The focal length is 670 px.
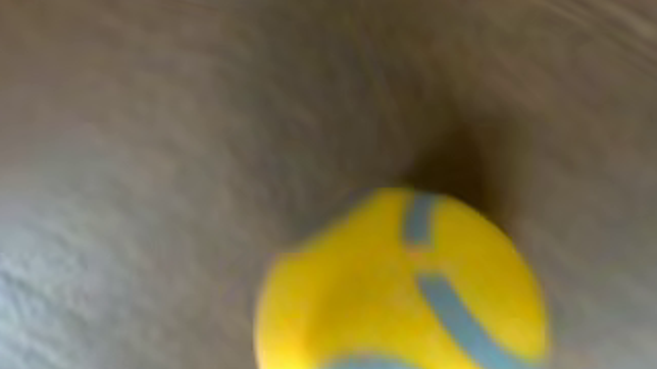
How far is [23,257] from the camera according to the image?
194 mm

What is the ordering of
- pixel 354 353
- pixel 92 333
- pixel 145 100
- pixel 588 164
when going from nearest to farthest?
pixel 354 353 < pixel 588 164 < pixel 145 100 < pixel 92 333

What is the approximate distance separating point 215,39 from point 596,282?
10.7 centimetres

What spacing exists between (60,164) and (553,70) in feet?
0.425

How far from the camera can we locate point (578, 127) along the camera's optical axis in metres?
0.145

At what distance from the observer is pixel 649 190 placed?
14.4 centimetres

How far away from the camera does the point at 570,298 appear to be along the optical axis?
155 millimetres

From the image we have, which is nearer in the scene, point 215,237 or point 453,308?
point 453,308

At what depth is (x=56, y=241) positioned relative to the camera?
19.0 cm

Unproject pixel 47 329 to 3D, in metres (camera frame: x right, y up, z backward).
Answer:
(-0.084, -0.044, -0.199)

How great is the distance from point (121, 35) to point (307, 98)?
0.050 metres

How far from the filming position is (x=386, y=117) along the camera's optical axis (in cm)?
15.6

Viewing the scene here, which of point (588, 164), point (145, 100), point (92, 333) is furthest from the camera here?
point (92, 333)

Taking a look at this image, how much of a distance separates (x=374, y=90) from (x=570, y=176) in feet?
0.160

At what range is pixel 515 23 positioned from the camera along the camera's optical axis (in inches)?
5.66

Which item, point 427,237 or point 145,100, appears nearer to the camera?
point 427,237

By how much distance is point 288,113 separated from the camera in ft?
0.533

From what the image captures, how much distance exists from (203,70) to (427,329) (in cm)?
9.0

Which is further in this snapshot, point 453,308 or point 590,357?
point 590,357

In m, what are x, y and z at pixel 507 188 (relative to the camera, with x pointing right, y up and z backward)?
(0.041, -0.001, -0.153)

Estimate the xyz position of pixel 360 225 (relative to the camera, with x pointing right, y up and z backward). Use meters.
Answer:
(0.006, -0.008, -0.121)

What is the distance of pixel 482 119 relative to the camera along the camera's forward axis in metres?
0.150

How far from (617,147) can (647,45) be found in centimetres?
2.2
